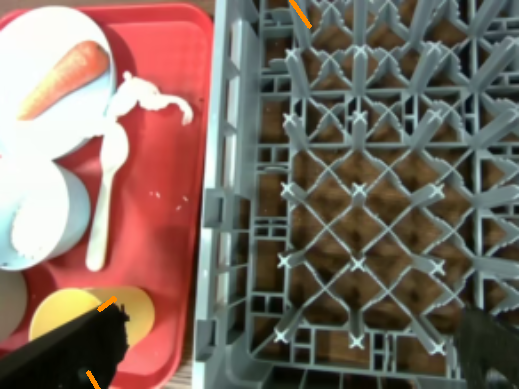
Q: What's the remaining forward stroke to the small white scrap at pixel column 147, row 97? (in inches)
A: 12.3
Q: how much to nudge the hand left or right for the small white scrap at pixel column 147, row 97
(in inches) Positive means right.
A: -6.1
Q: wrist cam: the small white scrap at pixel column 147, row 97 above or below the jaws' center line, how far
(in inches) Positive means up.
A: +0.4
